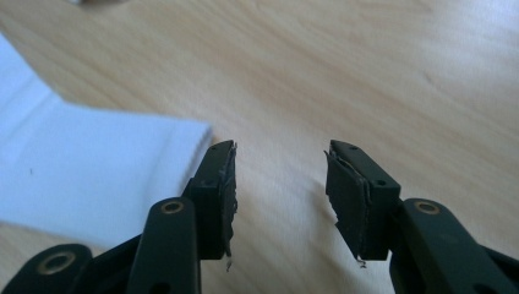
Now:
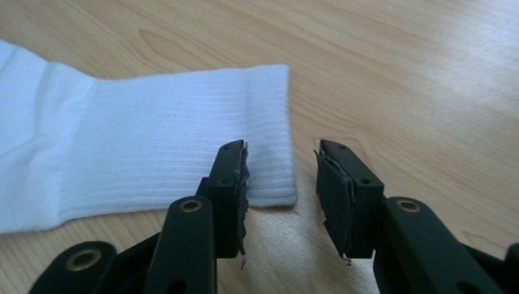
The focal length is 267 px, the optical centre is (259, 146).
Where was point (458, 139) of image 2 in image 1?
out of view
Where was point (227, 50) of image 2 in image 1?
out of view
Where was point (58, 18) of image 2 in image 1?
out of view
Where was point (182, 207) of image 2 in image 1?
on the gripper
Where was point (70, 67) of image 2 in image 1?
out of view
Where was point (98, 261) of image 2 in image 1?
on the gripper
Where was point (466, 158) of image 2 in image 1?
out of view
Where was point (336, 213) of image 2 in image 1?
on the gripper
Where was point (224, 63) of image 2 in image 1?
out of view
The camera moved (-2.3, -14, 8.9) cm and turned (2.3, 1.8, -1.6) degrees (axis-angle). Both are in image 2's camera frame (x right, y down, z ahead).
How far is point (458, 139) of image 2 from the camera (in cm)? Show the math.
Match in image 1: out of view, so can't triangulate
Estimated depth ≈ 12.0 cm
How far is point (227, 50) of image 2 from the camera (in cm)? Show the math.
Match in image 1: out of view, so can't triangulate
Estimated depth ≈ 15.1 cm
